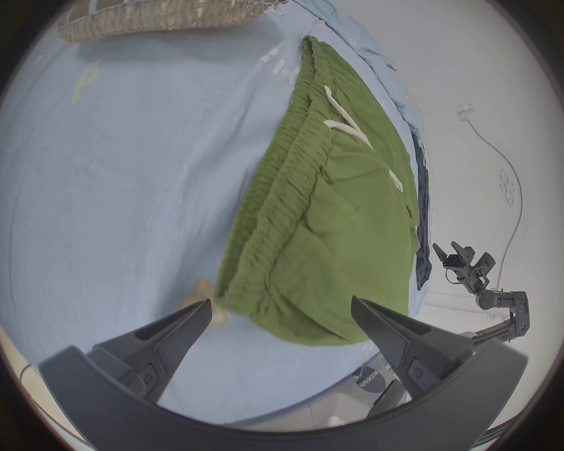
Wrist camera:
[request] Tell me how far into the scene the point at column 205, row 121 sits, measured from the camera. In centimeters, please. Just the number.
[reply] 8.8
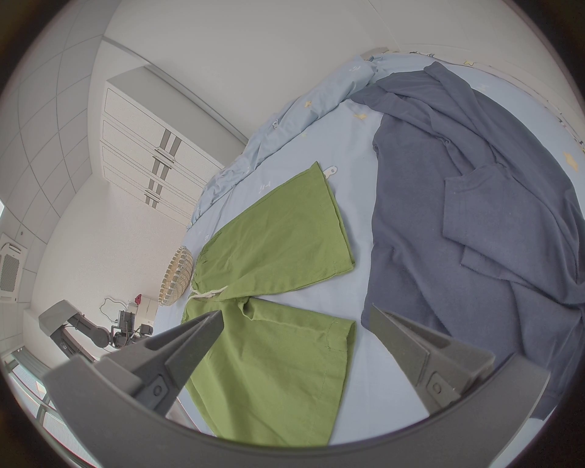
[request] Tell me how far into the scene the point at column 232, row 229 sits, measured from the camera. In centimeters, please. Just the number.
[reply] 44.7
